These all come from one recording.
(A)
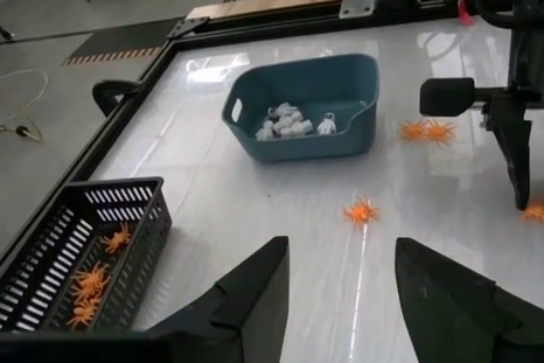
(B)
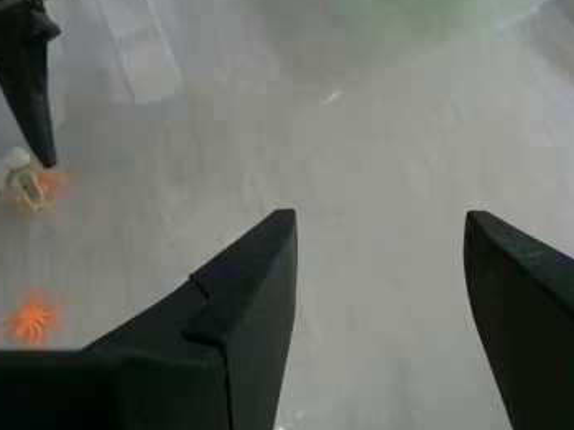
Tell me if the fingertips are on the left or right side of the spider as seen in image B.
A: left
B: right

B

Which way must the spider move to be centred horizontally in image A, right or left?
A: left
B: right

B

